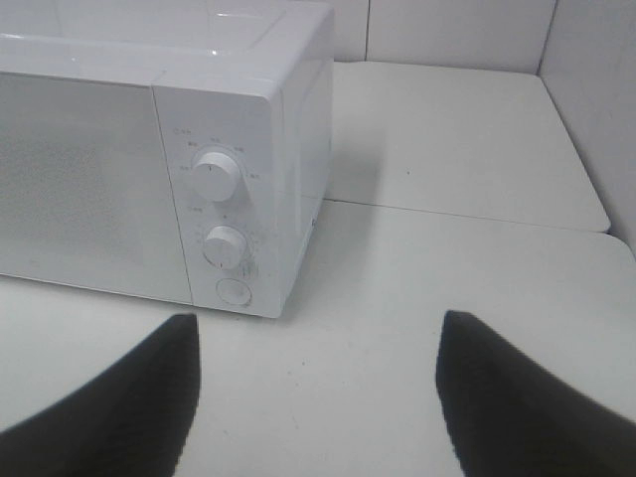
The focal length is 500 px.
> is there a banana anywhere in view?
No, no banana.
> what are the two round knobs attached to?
They're on the front panel of the pale boxy unit at the upper left.
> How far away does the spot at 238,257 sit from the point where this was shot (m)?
0.436 m
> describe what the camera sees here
A pale grey scene with a boxy unit carrying round knobs at the upper left, a mostly bare light surface, and two dark blurry gripper fingers at the bottom.
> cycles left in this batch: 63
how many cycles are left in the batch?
63 cycles
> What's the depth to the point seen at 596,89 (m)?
0.788 m
